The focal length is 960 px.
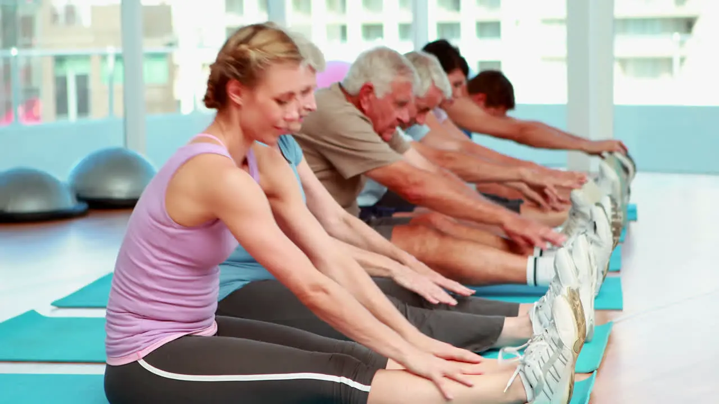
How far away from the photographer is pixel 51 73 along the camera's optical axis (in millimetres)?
9180

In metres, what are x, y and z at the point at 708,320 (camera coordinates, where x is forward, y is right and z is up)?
(3.17, 1.15, -0.39)

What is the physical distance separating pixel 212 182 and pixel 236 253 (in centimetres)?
93

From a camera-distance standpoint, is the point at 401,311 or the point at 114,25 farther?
the point at 114,25

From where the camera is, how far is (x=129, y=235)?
1.97 m

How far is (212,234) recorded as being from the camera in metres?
1.93

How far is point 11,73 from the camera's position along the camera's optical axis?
8.48 metres

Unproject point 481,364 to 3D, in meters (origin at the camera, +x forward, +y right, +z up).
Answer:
(2.00, 0.25, -0.34)

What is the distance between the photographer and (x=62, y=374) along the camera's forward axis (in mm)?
2699

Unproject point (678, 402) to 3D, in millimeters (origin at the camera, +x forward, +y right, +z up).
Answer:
(2357, 783, -491)

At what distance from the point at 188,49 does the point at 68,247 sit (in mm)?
4901

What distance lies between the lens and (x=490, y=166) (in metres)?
4.10

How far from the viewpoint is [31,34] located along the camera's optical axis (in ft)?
32.5

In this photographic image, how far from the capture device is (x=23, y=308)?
11.7ft

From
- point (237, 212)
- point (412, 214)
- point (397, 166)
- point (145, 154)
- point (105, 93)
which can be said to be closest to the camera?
point (237, 212)

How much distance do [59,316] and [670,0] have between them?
22.1 ft

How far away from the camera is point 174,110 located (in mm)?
10586

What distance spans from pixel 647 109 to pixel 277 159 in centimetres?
654

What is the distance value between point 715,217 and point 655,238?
83cm

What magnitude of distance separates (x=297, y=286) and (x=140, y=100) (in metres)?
5.28

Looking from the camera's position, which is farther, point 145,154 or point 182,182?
point 145,154

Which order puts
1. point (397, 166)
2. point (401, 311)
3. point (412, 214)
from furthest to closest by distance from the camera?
point (412, 214), point (397, 166), point (401, 311)

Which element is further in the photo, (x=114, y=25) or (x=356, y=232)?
(x=114, y=25)
